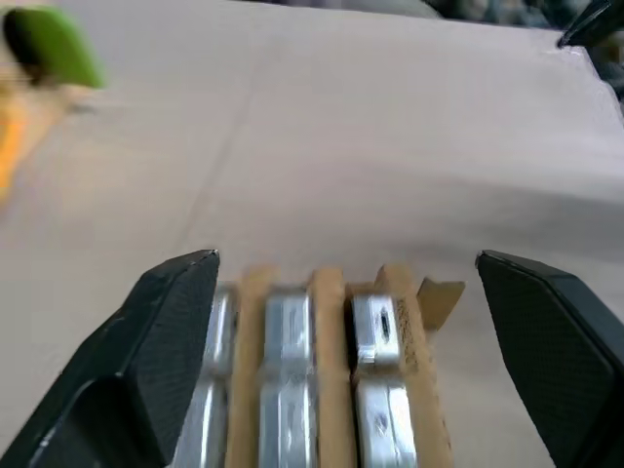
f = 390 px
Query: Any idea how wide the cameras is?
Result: 2.5 cm
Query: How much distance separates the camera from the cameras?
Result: 20.0 cm
